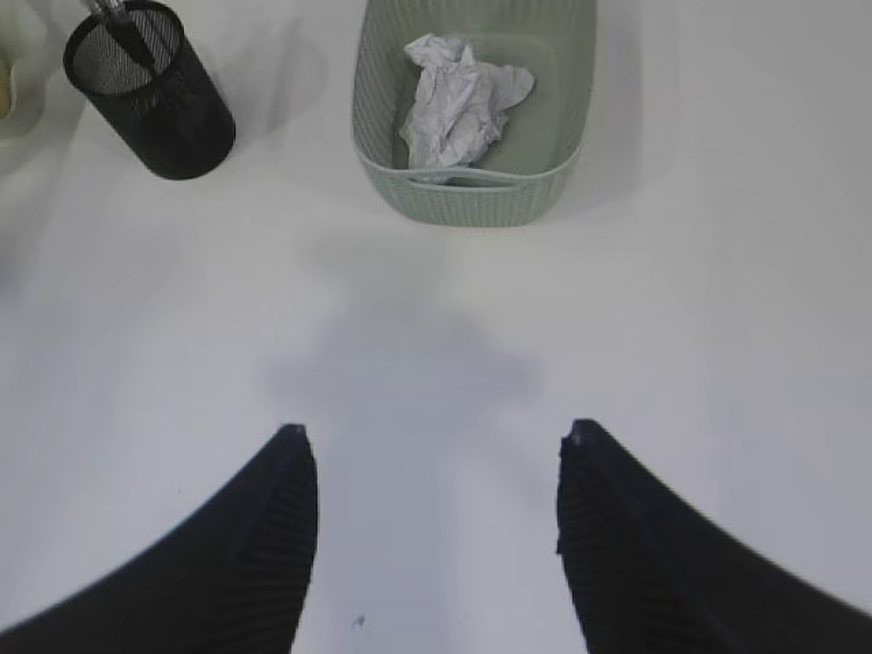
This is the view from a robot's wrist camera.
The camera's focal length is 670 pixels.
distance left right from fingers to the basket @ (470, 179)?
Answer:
3.1 cm to the right
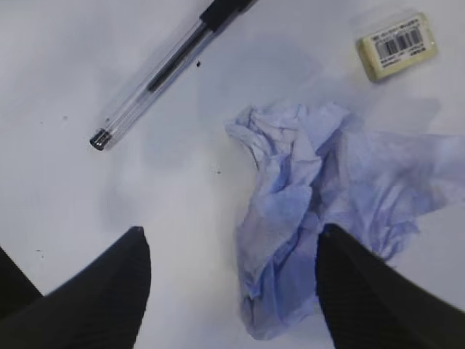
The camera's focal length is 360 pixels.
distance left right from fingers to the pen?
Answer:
3.6 cm to the left
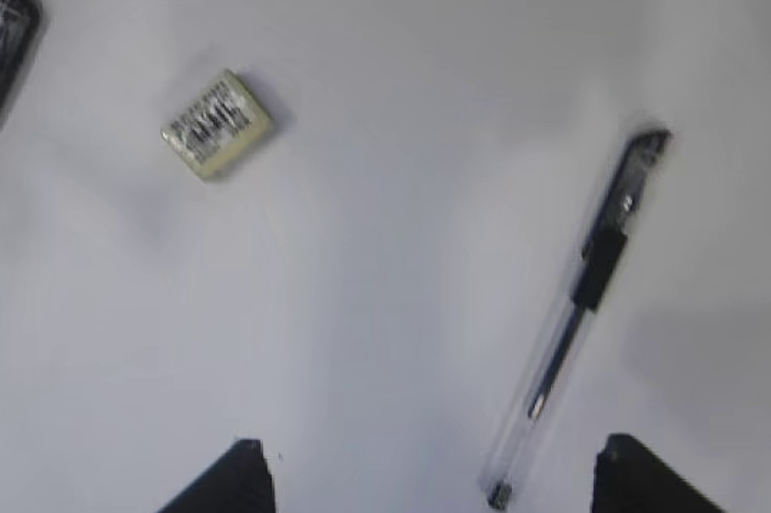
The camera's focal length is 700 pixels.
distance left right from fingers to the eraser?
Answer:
6.9 cm to the left
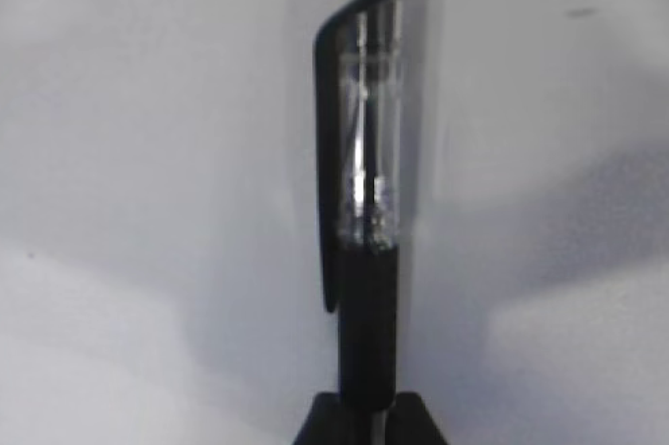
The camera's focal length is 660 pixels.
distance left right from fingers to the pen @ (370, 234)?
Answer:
0.1 cm to the right
